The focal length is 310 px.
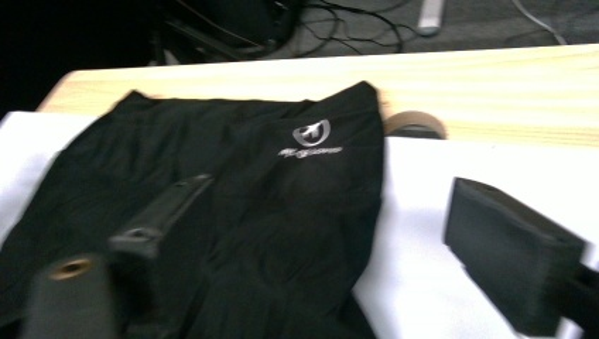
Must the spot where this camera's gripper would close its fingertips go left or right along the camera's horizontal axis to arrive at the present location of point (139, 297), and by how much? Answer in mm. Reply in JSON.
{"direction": "left", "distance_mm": 42}

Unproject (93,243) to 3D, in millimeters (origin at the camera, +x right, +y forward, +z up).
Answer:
(-168, 249, -61)

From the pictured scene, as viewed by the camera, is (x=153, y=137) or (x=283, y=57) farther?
(x=283, y=57)

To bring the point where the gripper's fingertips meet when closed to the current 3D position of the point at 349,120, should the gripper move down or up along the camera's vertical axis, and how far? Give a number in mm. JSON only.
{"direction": "up", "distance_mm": 40}

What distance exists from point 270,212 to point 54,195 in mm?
241

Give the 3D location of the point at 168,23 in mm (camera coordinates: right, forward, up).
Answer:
(-531, 1245, 596)

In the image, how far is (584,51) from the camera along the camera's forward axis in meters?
0.204

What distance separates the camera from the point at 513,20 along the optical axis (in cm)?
103.9

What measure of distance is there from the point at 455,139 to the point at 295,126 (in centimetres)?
11.1

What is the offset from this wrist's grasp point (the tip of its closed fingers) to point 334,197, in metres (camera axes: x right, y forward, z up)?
(0.013, 0.075, -0.010)

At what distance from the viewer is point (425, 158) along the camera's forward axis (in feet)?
0.607

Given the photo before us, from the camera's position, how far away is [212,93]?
0.330m

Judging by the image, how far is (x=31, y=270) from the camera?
265 mm

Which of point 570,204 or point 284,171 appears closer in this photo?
point 570,204

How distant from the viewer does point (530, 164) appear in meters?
0.162

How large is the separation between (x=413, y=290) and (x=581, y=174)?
101 millimetres

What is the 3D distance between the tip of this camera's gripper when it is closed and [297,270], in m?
0.082

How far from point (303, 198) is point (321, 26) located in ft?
4.510

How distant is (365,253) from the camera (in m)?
0.169

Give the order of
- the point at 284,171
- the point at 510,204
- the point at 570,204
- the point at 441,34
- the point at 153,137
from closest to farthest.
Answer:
1. the point at 510,204
2. the point at 570,204
3. the point at 284,171
4. the point at 153,137
5. the point at 441,34

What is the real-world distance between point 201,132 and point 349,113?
0.426 ft

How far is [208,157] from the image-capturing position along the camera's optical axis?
0.243 meters

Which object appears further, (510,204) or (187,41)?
(187,41)

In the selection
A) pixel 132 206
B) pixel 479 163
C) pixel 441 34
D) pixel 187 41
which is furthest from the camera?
pixel 187 41

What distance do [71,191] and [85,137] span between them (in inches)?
2.81

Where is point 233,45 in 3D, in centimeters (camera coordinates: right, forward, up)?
(-29.4, 138.3, 55.8)

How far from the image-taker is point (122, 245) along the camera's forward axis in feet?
0.201
